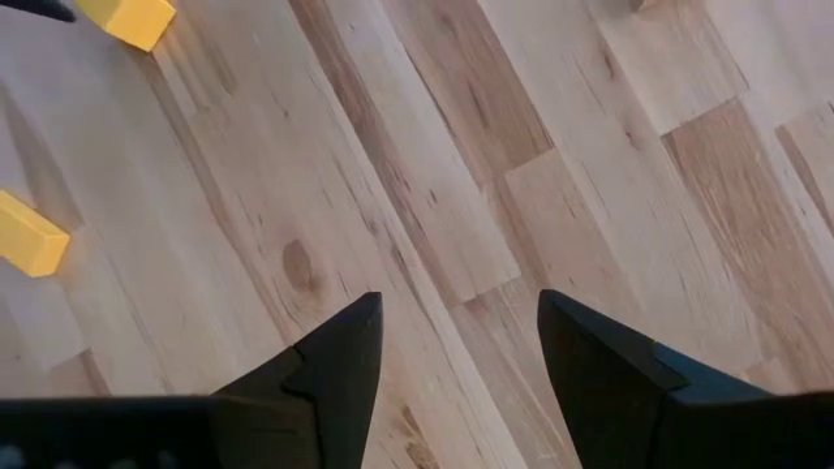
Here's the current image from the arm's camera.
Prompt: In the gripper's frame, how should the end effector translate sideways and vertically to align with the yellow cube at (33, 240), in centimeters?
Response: Left 24.8 centimeters and down 3.6 centimeters.

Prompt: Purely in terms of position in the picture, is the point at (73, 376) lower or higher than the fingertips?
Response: Lower.

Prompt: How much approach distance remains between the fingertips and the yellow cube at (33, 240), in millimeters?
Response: 141 millimeters.

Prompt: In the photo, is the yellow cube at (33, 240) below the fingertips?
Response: No.

